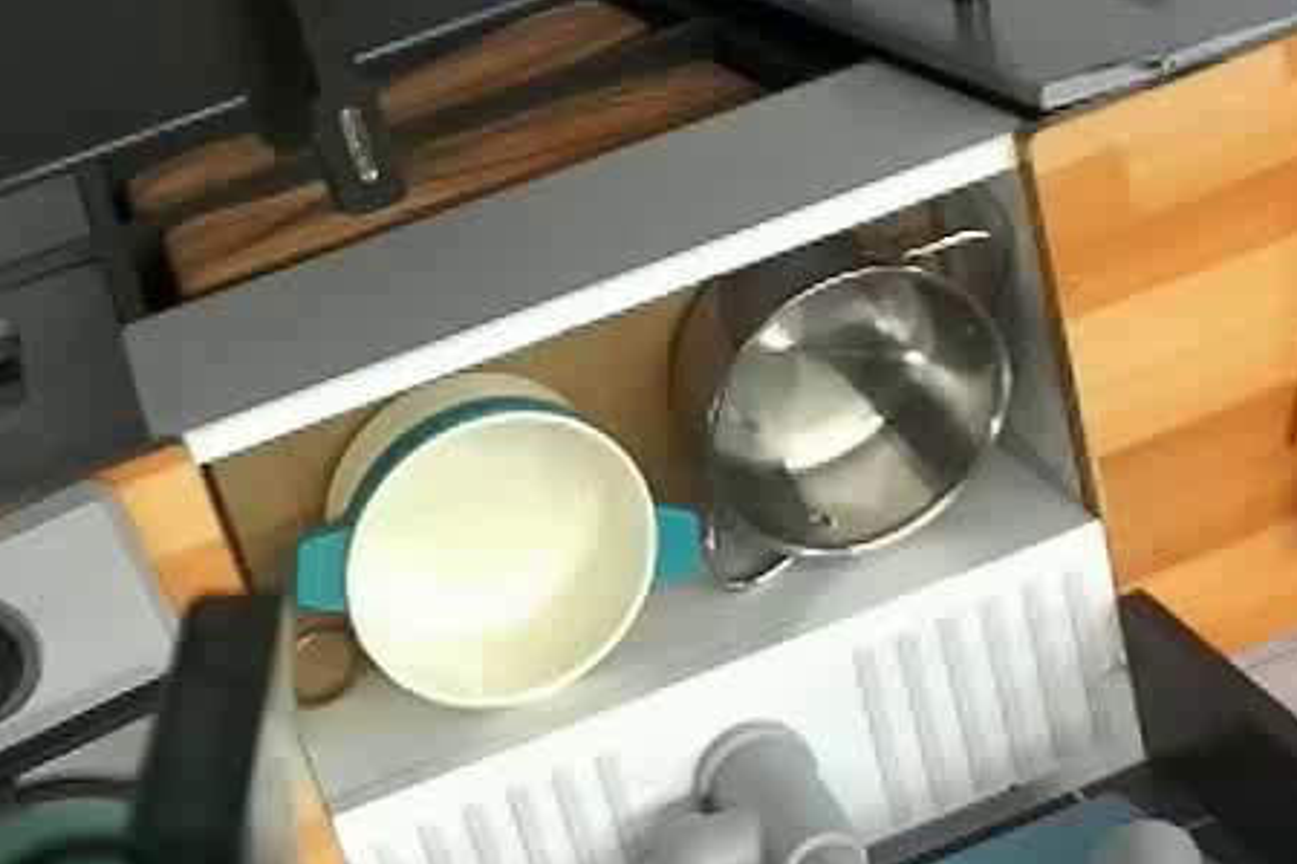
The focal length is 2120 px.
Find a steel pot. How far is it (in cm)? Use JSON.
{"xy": [862, 405], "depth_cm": 87.1}
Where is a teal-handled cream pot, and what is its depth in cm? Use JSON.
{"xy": [501, 559], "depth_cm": 84.9}
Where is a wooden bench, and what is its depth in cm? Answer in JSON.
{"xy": [1182, 293], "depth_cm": 81.2}
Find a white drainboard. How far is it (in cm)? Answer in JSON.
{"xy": [992, 683], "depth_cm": 84.3}
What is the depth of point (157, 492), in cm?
73.9
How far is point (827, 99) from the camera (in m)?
0.951
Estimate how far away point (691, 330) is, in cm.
85.7
